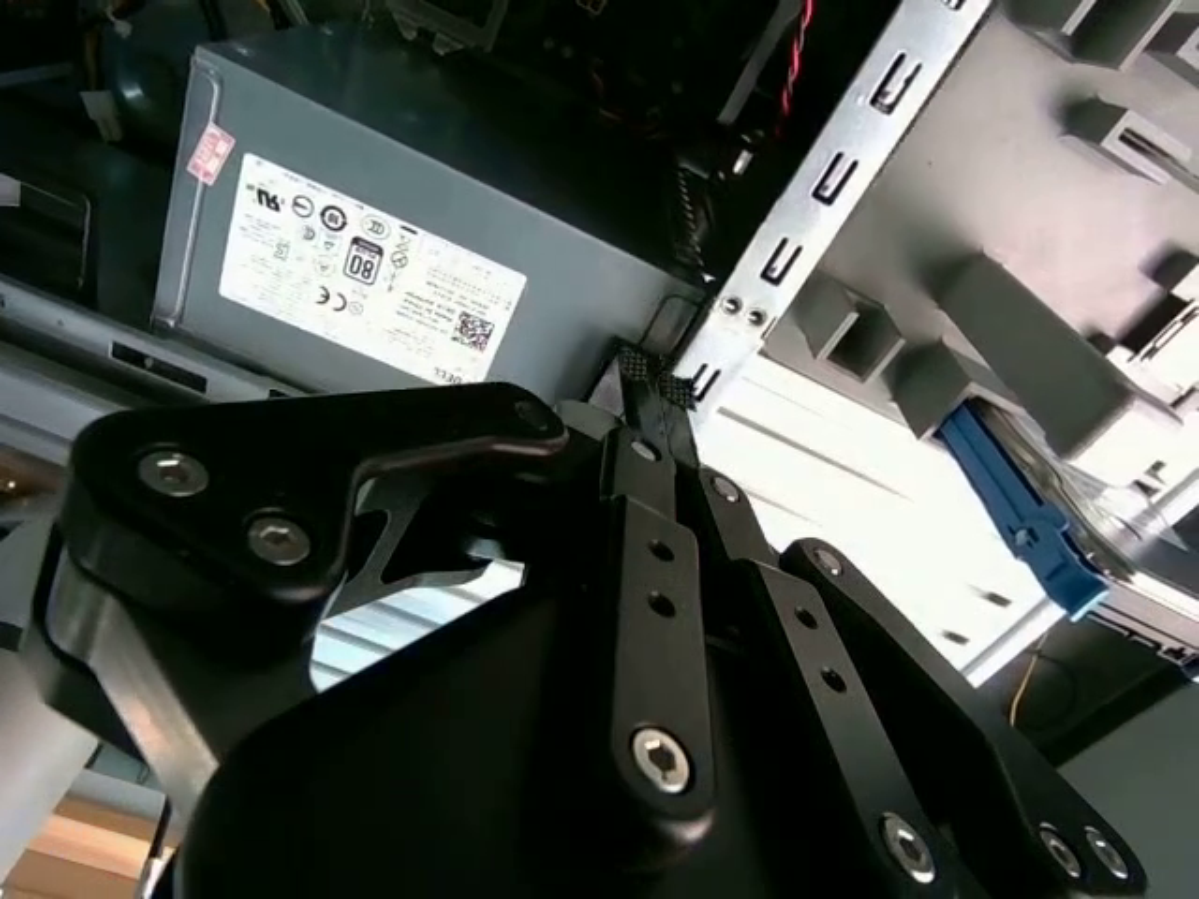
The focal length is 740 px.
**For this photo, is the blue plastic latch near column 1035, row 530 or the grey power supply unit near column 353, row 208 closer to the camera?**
The grey power supply unit is nearer.

